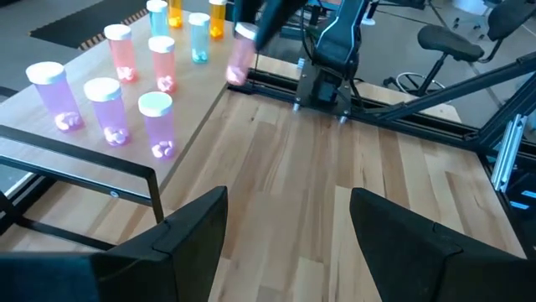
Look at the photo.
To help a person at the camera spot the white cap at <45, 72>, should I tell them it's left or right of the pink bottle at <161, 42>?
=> left
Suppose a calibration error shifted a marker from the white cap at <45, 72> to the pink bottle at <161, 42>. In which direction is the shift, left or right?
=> right
